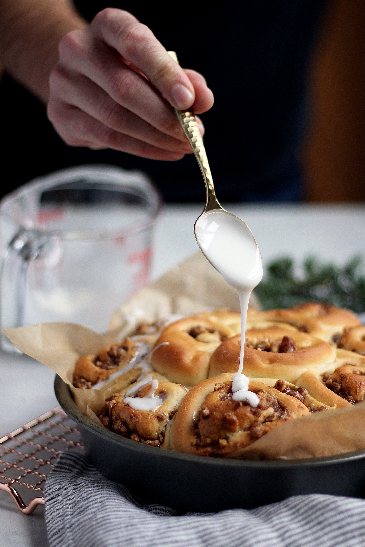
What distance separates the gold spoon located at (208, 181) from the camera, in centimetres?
43.4cm
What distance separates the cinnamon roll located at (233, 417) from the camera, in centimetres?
38.6cm
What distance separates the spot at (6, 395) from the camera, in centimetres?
52.4cm
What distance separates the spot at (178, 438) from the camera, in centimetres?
39.4cm
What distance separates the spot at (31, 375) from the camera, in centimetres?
55.2cm
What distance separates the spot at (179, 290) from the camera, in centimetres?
57.4cm
